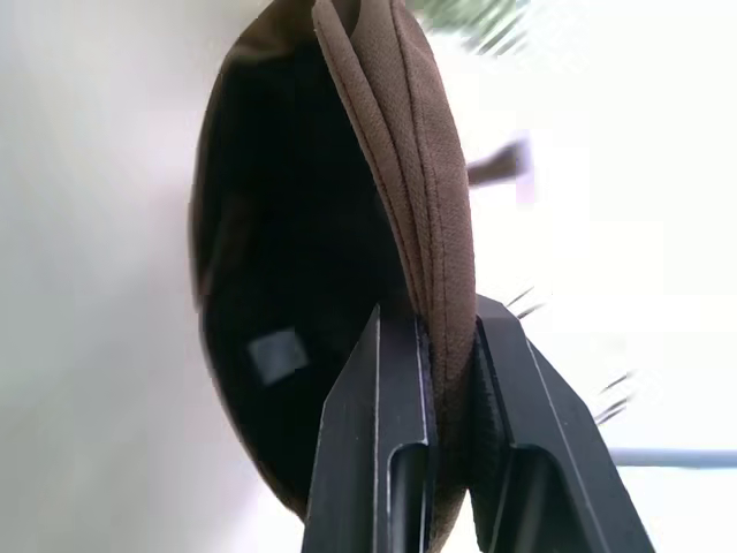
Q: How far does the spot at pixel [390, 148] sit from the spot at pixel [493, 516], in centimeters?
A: about 5.8 cm
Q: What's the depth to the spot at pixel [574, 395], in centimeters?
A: about 6.3 cm
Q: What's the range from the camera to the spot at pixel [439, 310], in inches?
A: about 2.8 in
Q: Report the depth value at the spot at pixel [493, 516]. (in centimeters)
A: about 6.3 cm
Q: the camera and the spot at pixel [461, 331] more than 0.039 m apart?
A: yep
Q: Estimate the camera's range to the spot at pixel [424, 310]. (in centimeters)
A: about 7.3 cm
